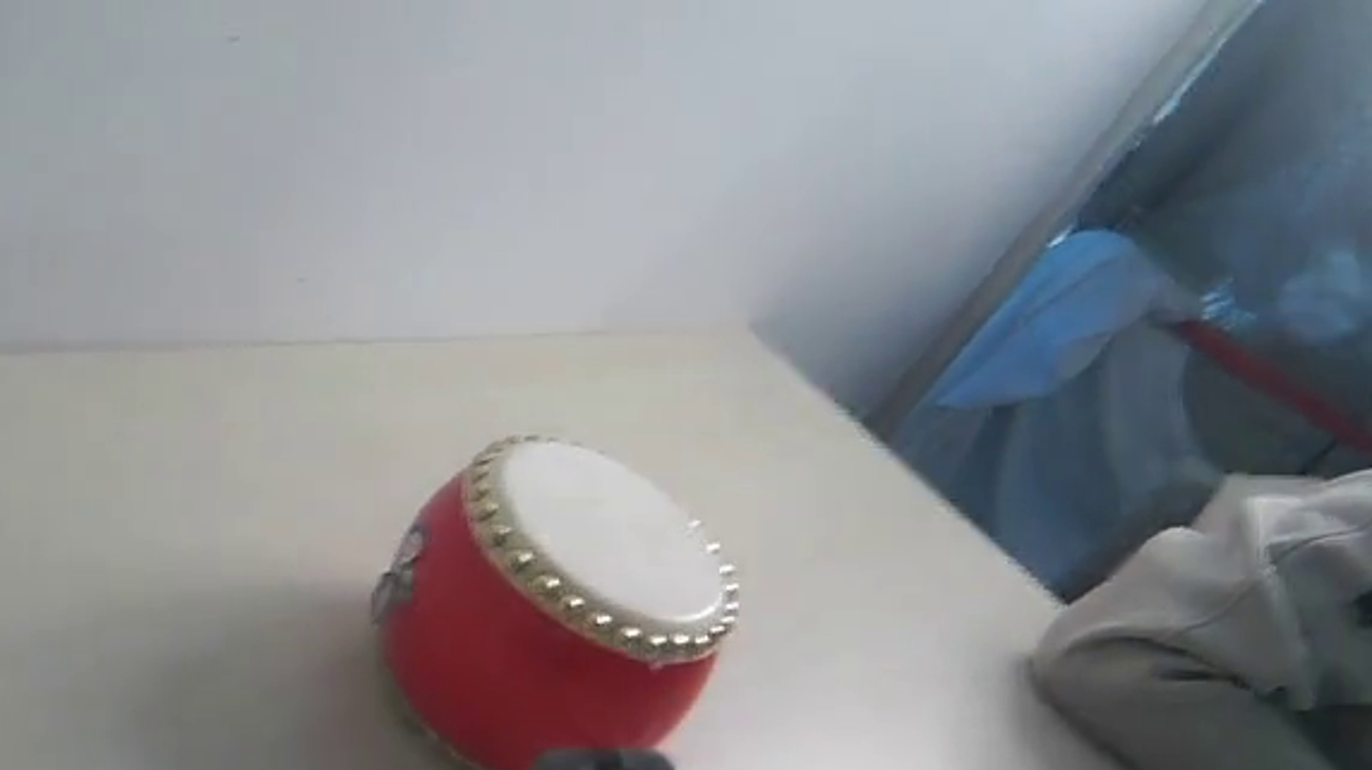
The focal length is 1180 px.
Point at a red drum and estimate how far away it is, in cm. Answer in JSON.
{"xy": [560, 624], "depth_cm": 42.4}
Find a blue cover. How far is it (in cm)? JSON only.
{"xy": [1109, 315], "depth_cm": 199.0}
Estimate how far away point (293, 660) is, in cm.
47.8
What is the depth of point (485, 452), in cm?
47.7
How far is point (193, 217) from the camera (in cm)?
54.7
